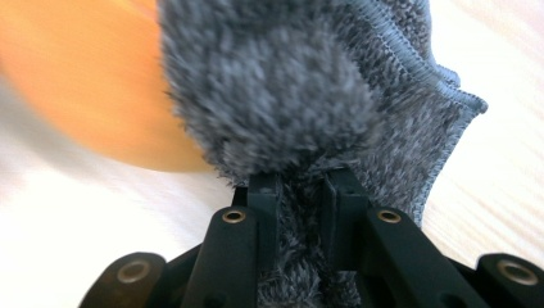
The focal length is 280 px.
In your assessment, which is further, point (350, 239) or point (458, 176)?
point (458, 176)

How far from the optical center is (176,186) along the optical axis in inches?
6.04

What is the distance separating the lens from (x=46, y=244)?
5.62 inches

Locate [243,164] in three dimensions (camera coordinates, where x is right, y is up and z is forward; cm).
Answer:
(-0.9, -0.3, 8.7)

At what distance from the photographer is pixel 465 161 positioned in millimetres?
172

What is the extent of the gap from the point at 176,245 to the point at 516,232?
0.199m

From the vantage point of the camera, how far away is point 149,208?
0.150 m

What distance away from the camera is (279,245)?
0.084 meters

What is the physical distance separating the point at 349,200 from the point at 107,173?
0.135 metres

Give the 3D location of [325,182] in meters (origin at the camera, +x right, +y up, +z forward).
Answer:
(0.016, -0.009, 0.086)

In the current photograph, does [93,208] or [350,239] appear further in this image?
[93,208]

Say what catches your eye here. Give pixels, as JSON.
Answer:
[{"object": "grey fleecy cloth", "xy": [302, 96]}]

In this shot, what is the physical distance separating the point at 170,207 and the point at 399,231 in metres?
0.123

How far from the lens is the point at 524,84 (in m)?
0.185

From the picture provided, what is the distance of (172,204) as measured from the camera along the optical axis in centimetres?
15.2

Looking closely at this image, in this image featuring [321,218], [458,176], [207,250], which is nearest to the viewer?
[207,250]

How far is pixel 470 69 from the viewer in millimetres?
183

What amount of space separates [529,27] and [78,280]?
0.320m
